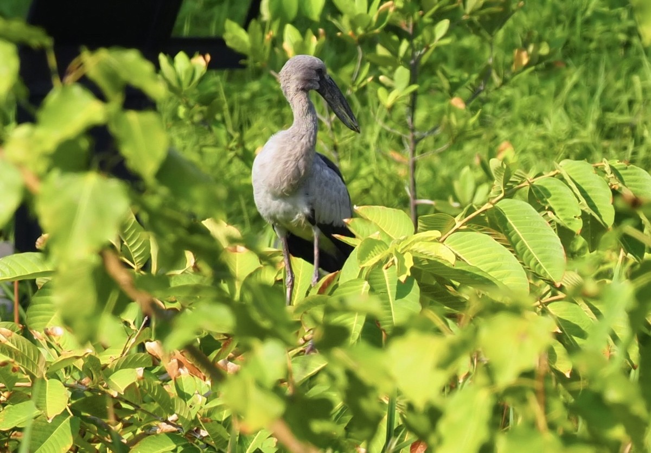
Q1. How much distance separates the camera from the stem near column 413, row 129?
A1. It's roughly 329 cm from the lens.

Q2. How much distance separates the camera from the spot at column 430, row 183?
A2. It's roughly 408 cm from the lens.

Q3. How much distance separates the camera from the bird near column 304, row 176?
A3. It's roughly 317 cm from the lens.

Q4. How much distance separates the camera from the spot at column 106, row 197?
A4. It's roughly 153 cm from the lens.

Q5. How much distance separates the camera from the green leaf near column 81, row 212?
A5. It's roughly 153 cm from the lens.

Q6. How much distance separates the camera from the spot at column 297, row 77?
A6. It's roughly 317 cm from the lens.

